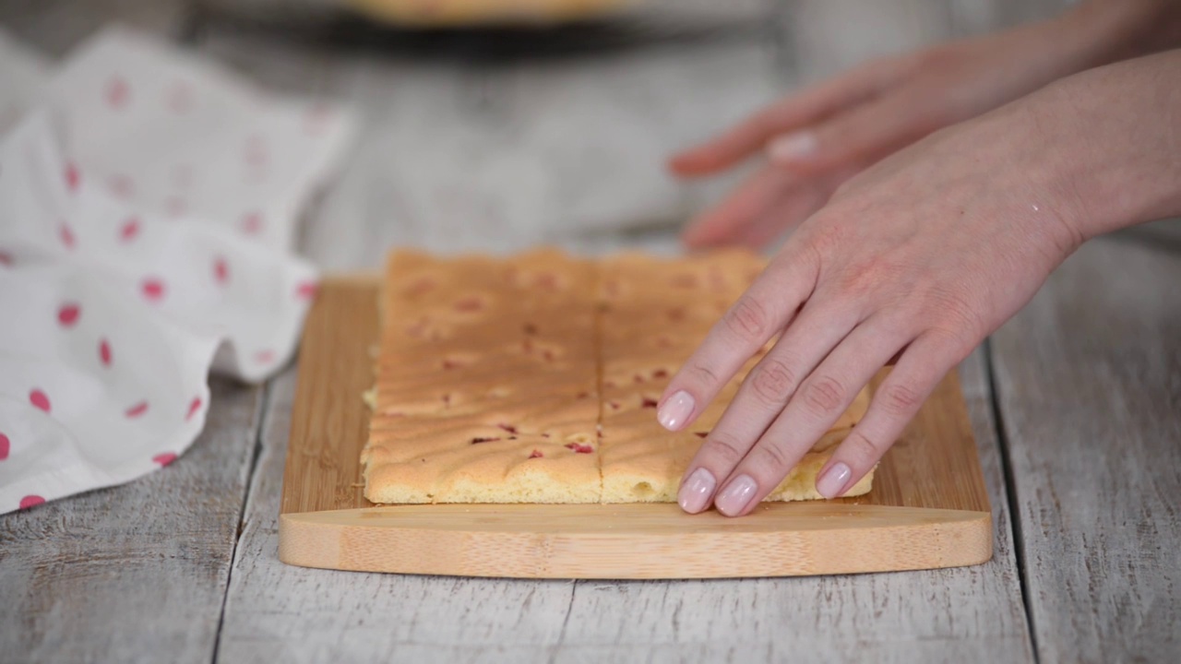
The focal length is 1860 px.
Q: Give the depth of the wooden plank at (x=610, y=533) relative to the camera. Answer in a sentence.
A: The camera is 23.9 in from the wooden plank at (x=610, y=533).
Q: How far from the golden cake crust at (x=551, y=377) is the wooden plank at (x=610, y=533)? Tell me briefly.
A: Estimated: 3.5 in.
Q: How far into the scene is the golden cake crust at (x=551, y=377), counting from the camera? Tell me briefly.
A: Close to 26.7 in.
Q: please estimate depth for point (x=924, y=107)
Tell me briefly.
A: Roughly 29.5 in.
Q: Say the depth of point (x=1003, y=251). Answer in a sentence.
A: Its depth is about 23.9 in.
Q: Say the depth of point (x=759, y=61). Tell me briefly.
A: Approximately 38.5 in.
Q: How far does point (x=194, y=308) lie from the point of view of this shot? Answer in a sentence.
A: It's about 29.5 in away.
